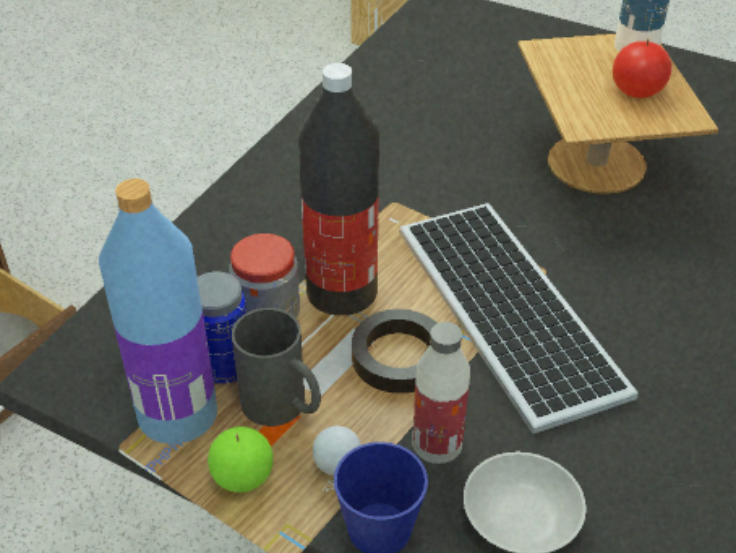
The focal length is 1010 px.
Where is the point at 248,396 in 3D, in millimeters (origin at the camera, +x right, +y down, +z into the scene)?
(-127, 128, 1069)

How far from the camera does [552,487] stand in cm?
102.3

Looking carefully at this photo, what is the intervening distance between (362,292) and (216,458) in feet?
0.974

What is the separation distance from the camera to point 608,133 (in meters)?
1.261

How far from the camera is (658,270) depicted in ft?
4.194

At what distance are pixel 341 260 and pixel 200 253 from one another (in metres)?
0.235

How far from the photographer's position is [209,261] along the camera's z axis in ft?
4.225

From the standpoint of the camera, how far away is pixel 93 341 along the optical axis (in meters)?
1.185

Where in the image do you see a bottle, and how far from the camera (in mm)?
[441, 396], 985 mm

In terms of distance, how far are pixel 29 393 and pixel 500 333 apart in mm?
539

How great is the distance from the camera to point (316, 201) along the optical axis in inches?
43.57

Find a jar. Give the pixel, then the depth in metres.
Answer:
(266, 273), 1.133 metres

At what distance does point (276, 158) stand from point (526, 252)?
0.397 meters

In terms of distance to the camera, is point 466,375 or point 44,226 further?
point 44,226

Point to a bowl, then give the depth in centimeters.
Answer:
(524,503), 101.8 centimeters

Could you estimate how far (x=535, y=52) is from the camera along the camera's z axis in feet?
4.597

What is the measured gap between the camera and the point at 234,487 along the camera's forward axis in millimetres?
1000

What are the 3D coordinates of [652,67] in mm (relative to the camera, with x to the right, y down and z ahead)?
(354, -260, 1270)

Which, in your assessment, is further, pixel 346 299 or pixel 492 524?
pixel 346 299

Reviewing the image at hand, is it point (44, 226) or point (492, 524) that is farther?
point (44, 226)
